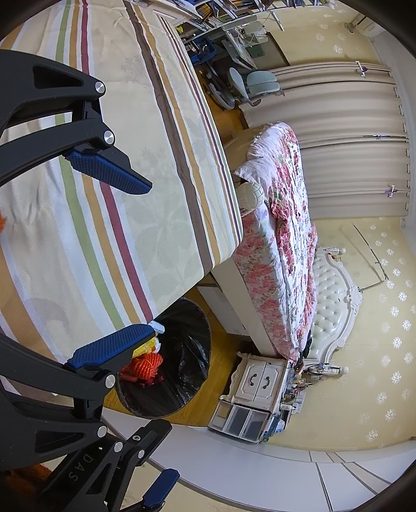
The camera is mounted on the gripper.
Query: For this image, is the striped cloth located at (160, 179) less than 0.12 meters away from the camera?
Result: no
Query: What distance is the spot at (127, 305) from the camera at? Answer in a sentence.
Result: The camera is 0.205 meters from the spot at (127, 305).
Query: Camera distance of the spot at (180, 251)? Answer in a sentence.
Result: It's roughly 0.279 meters from the lens.
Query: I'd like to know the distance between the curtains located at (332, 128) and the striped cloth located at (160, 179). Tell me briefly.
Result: Roughly 2.869 meters in a straight line.
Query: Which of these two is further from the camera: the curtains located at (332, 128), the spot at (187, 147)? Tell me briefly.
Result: Farther: the curtains located at (332, 128)
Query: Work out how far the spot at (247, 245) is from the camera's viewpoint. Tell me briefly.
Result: Depth: 0.793 meters.
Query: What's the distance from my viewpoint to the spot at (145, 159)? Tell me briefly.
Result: Roughly 0.225 meters from the viewpoint.
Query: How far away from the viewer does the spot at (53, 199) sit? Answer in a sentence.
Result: The depth is 0.134 meters.
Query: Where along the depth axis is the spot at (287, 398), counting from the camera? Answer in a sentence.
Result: Its depth is about 1.430 meters.
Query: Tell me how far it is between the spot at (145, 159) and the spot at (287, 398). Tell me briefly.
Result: Around 2.145 meters.
